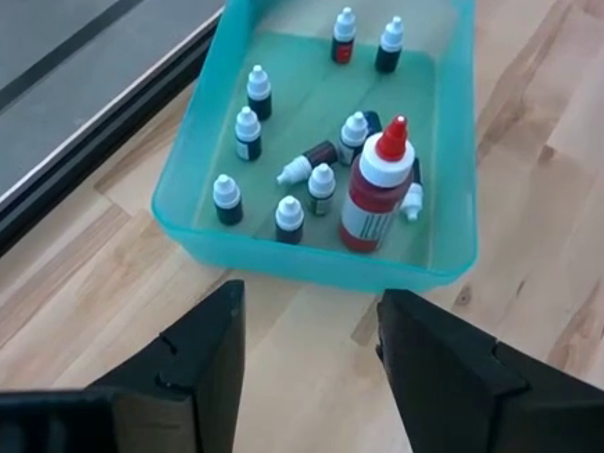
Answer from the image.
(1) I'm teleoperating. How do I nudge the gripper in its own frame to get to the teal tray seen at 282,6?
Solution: Go 0.2 in to the left, 4.0 in up and 13.6 in forward.
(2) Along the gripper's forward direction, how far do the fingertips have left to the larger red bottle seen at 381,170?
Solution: Still 5.3 in.
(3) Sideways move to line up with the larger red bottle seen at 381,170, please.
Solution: About 1.7 in to the right.
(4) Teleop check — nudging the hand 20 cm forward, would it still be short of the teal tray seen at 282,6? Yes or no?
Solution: yes
